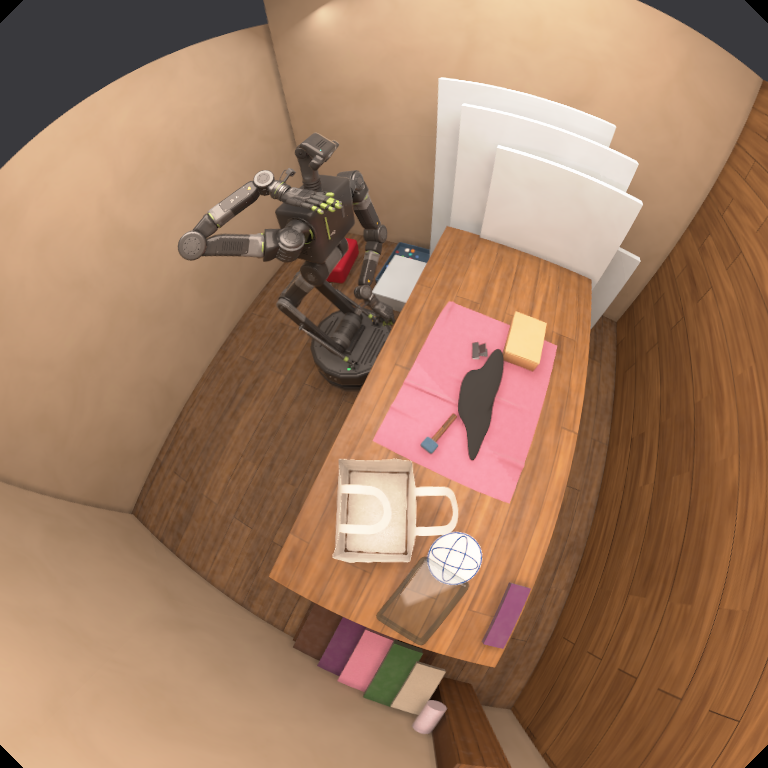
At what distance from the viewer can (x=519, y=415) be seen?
114.7 centimetres

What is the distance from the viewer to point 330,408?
2000 mm

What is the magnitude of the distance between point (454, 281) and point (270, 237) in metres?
0.885

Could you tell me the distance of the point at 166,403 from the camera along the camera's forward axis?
188.0 centimetres

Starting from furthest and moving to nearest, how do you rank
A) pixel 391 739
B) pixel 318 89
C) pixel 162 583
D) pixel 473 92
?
pixel 318 89, pixel 162 583, pixel 473 92, pixel 391 739

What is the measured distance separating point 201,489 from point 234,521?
33.5 cm

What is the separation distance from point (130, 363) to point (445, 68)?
2529mm

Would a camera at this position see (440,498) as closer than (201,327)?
Yes

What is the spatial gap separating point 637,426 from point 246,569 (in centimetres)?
251.7

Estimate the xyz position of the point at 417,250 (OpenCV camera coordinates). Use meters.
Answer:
(0.287, -1.145, 2.553)

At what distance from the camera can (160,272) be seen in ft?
4.856

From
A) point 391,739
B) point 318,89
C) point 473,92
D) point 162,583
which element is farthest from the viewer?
point 318,89

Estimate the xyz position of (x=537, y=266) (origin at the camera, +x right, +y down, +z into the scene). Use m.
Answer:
(0.817, -0.626, 1.478)

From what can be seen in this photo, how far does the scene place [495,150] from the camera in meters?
1.165

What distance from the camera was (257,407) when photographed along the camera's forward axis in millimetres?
2030

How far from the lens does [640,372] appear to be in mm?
1607

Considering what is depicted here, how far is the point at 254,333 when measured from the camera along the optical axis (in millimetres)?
2293

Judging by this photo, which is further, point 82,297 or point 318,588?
point 82,297

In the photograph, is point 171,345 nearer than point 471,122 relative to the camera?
No

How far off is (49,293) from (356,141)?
213.9cm

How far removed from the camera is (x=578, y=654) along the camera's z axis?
966 millimetres

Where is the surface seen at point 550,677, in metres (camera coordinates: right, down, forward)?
(0.905, 1.595, 1.023)

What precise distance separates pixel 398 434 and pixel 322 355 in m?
0.918
